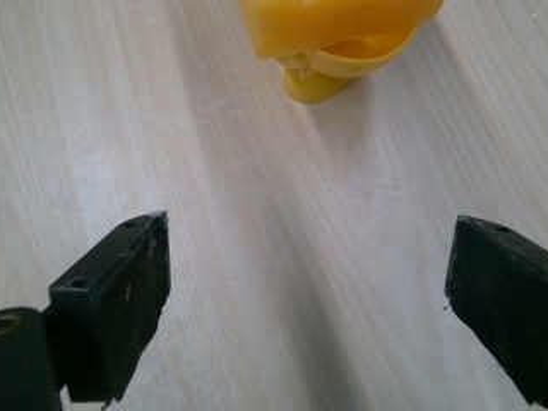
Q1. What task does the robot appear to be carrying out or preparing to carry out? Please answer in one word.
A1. Grasping

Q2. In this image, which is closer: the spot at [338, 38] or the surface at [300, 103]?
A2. The spot at [338, 38], it seems.

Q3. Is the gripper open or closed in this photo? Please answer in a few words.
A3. It is open.

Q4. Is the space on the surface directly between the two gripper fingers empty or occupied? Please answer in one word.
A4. Empty

